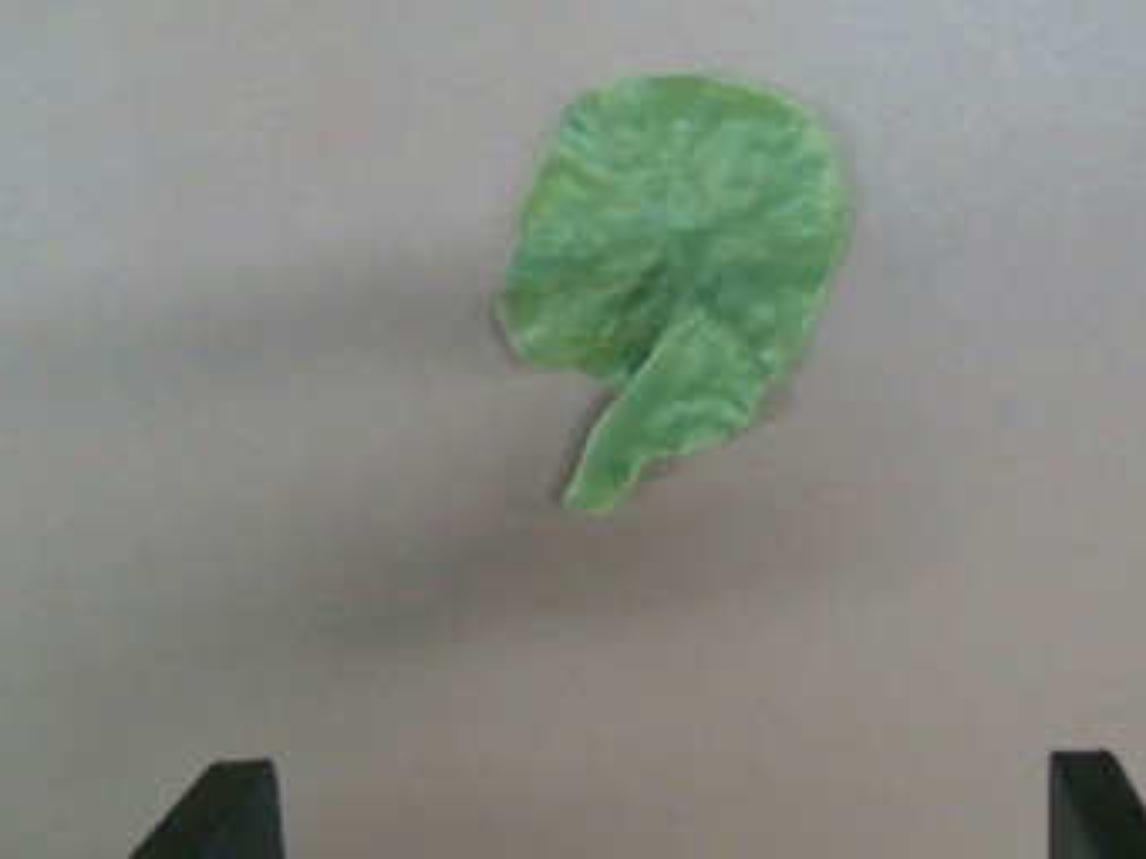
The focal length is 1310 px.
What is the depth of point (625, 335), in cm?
42.5
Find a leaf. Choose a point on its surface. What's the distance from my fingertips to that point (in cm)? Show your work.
Where the fingertips would meet: pixel (670, 773), depth: about 16.4 cm
Leaf: pixel (685, 207), depth: about 42.0 cm
Ahead = object depth - fingertip depth = 42.0 - 16.4 = 25.6 cm
Right of the fingertips: about -1.2 cm
Down from the fingertips: about -8.9 cm
Straight-line distance = sqrt(ahead^2 + right^2 + down^2) = sqrt(25.6^2 + (-1.2)^2 + (-8.9)^2) = 27.1 cm
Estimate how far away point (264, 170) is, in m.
0.421
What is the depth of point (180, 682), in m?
0.442
